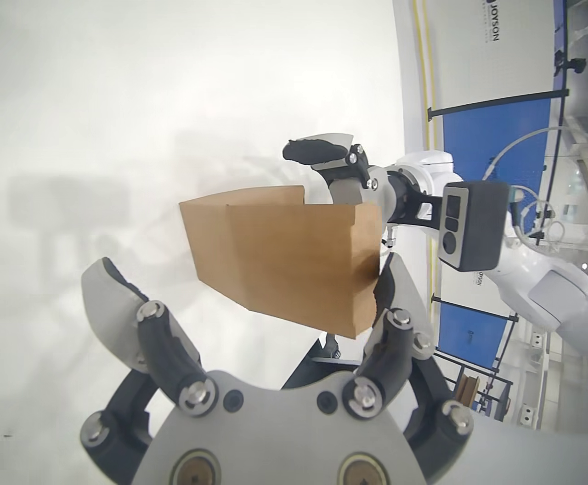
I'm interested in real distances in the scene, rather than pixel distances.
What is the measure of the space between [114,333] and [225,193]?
16.0 cm

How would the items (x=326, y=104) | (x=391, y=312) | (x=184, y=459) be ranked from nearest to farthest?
(x=184, y=459), (x=391, y=312), (x=326, y=104)

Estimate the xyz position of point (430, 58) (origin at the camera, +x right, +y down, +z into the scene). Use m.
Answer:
(1.480, -1.870, 2.018)

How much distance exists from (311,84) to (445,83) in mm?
2777

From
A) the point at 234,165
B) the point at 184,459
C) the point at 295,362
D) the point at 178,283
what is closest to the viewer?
the point at 184,459

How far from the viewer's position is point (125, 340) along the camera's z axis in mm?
77

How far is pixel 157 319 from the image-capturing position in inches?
2.96

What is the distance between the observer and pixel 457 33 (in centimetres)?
174.7

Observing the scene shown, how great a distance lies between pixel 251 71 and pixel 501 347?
4.763m

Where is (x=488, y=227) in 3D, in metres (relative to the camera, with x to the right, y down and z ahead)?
(0.147, -0.014, 0.148)

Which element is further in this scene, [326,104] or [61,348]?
[326,104]

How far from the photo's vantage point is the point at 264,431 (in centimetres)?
4.9

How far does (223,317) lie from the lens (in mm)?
246

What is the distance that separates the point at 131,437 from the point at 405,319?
9.8cm

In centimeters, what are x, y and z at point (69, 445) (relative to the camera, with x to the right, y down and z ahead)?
(-17.2, 16.1, 15.3)

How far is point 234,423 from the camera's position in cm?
5.0

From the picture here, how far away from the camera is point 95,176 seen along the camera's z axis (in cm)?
14.7

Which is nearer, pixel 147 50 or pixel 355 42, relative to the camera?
pixel 147 50

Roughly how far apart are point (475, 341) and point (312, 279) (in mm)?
4732

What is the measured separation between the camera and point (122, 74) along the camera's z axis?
0.146m

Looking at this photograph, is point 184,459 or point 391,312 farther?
point 391,312

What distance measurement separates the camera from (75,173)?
13.8 centimetres

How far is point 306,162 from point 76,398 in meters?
0.270
